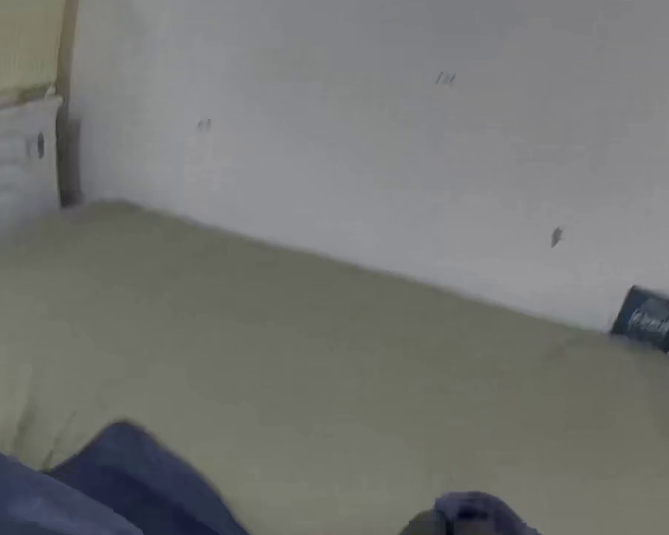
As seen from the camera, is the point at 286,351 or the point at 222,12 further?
the point at 222,12

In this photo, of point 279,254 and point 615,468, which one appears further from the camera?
point 279,254

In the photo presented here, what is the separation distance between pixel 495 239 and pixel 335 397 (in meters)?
0.557

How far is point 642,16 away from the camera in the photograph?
667 millimetres

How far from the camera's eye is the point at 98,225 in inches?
49.31

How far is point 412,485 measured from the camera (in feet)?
1.633

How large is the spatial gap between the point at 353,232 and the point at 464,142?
14.10 inches

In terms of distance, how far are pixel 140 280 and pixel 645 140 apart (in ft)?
3.956

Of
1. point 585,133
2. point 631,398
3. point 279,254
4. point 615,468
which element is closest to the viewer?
point 615,468

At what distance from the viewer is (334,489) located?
485 millimetres

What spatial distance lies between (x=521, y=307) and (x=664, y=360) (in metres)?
0.429

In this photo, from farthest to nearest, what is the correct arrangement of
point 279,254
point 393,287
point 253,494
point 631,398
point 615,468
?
point 279,254
point 393,287
point 631,398
point 615,468
point 253,494

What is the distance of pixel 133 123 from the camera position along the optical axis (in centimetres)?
129.5

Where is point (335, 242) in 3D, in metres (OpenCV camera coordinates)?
(0.003, -0.065, 1.118)

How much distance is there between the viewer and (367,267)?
1103mm

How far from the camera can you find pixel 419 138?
3.153ft

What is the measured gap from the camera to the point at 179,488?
0.444m

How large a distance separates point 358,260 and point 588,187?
60.3 centimetres

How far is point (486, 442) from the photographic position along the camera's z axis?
581 mm

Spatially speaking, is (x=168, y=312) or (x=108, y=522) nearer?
(x=108, y=522)

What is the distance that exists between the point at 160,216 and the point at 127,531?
1113 millimetres

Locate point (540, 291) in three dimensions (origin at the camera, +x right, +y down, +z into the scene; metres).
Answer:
(0.498, 0.051, 0.937)

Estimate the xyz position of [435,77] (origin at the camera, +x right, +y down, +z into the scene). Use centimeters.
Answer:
(20.9, -44.7, 90.7)
